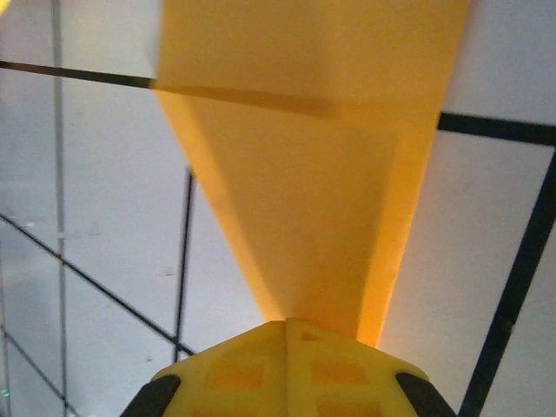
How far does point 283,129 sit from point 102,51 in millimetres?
99

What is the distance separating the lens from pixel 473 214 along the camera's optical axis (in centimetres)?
7.3

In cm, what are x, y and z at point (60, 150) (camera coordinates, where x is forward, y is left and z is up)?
(17.5, 11.2, 3.2)

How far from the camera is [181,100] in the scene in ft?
0.390

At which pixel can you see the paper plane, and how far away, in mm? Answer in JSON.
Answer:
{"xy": [304, 191], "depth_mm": 93}

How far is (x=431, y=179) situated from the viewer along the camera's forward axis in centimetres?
7.7

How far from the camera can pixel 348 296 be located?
9.1cm

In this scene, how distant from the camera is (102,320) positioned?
176mm

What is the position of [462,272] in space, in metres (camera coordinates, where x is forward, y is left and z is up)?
(0.077, -0.042, -0.014)

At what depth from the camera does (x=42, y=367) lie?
0.775 feet

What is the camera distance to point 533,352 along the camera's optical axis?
71mm

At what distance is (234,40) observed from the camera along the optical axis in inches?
4.04

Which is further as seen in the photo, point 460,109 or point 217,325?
point 217,325

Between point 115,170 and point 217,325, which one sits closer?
point 217,325

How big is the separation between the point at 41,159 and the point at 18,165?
32 millimetres

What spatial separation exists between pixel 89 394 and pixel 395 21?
237 mm

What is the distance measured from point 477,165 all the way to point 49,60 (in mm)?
195

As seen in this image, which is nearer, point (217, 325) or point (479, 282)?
point (479, 282)
